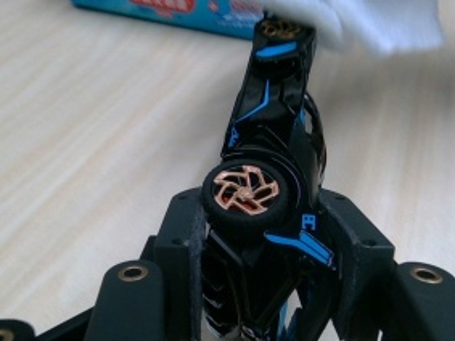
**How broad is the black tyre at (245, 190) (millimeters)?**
19 millimeters

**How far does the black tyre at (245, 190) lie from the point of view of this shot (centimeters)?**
7.8 centimeters

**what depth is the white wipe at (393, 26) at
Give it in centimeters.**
17.2 centimeters

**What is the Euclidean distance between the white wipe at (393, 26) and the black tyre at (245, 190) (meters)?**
0.148 meters

